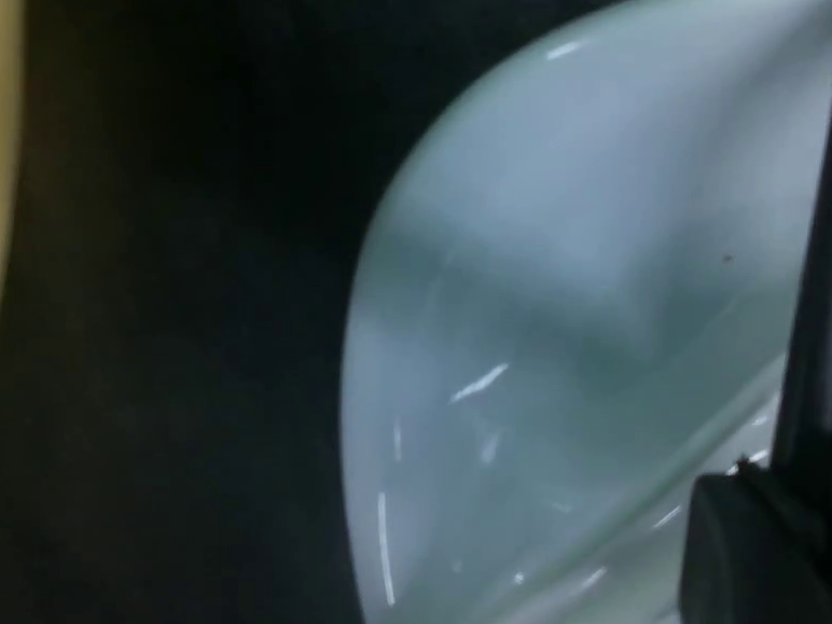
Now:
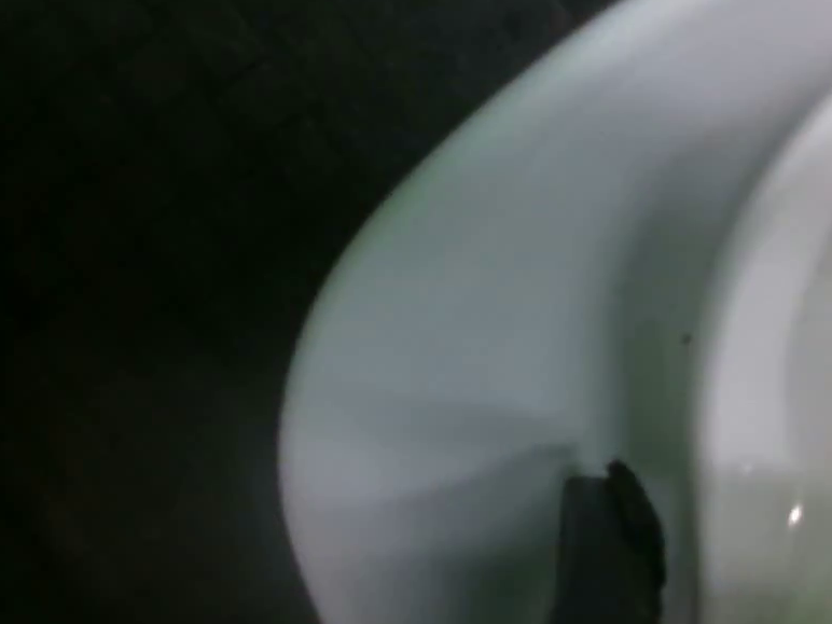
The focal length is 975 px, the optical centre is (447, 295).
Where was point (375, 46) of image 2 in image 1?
out of view
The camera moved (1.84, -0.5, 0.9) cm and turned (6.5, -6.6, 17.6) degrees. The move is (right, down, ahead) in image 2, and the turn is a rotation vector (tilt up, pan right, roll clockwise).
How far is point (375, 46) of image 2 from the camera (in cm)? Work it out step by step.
Same point in image 1: out of view, so can't triangulate
Depth ≈ 13.0 cm
